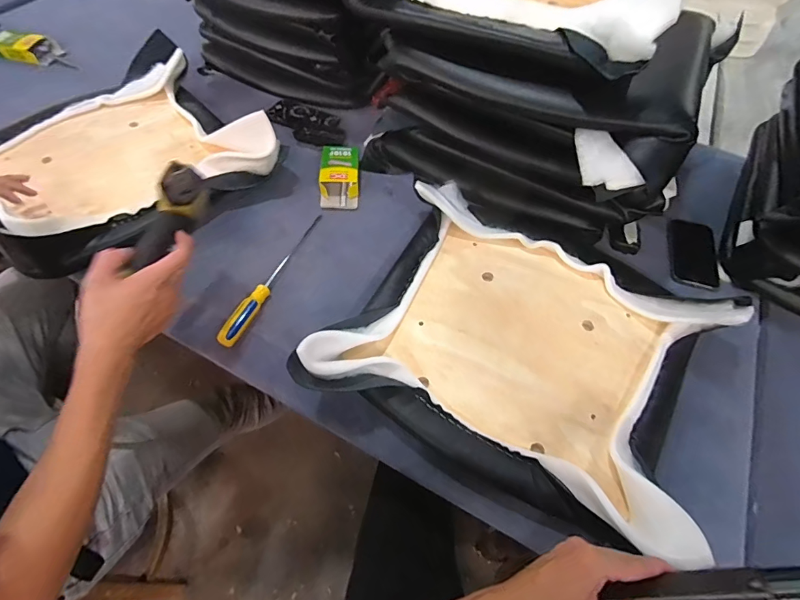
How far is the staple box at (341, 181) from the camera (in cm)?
84.8
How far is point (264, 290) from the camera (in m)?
0.70
